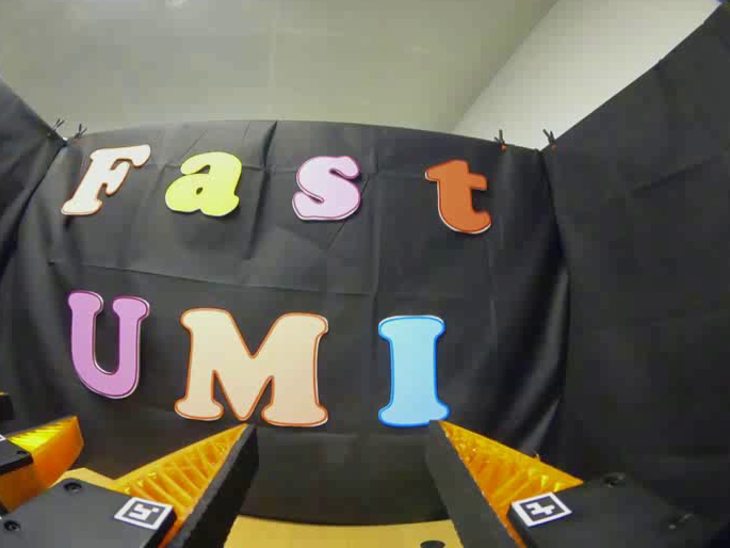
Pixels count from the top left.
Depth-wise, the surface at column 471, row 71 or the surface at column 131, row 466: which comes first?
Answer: The surface at column 131, row 466
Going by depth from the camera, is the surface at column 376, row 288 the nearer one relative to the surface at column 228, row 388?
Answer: No
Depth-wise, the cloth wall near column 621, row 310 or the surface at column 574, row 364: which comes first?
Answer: The cloth wall near column 621, row 310
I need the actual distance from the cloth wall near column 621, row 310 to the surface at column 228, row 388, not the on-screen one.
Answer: 1023 mm
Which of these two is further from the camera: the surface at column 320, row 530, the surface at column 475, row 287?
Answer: The surface at column 475, row 287
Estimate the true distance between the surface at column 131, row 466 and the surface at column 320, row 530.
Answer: 529 mm
